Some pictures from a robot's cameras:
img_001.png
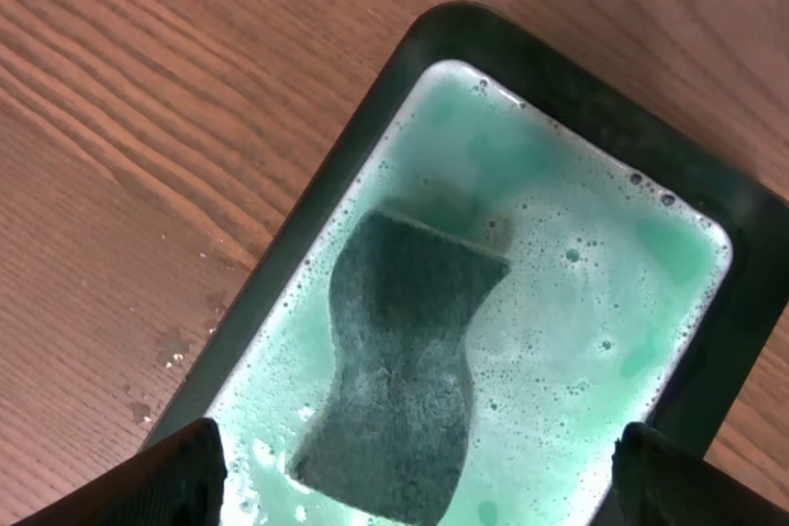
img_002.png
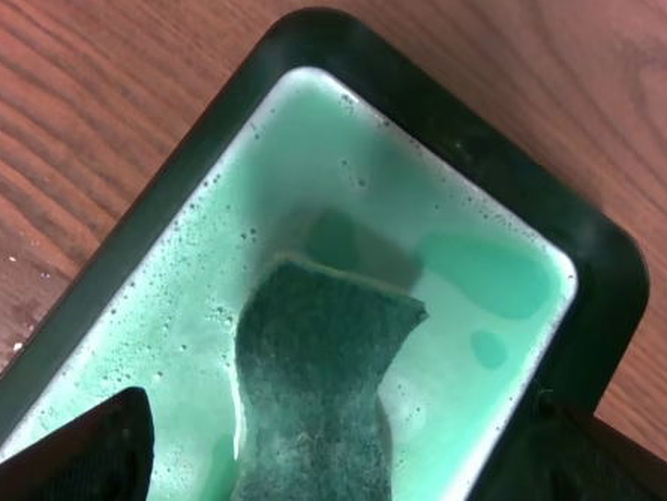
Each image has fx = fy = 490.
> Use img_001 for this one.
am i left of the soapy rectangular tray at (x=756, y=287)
Yes
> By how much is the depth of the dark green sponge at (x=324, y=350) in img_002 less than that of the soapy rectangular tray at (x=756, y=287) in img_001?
33 millimeters
